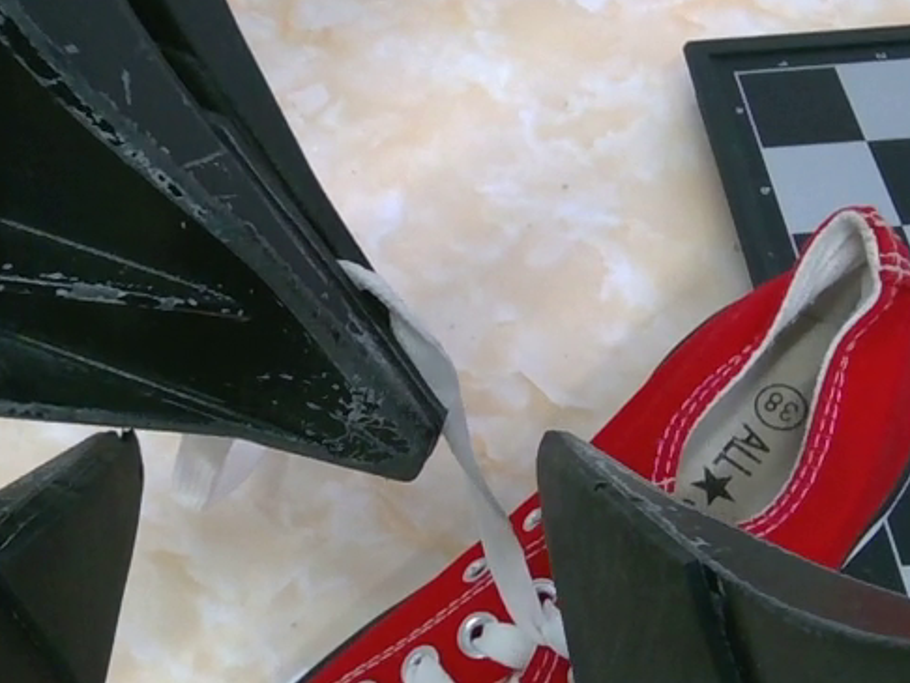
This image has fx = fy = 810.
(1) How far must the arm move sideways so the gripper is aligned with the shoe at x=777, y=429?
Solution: Right 10.5 centimeters.
